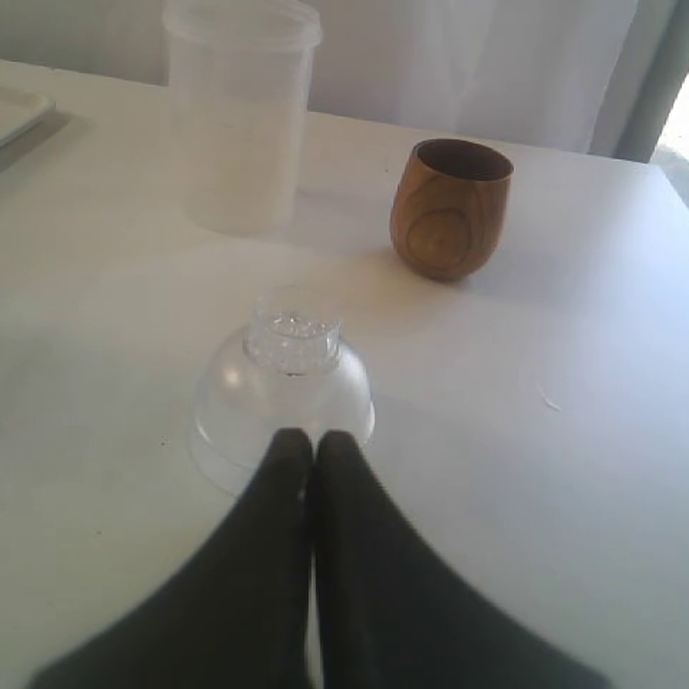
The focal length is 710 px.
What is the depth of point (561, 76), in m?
0.706
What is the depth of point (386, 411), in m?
0.371
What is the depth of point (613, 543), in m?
0.316
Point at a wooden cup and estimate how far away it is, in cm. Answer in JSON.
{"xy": [454, 190], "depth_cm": 43.6}
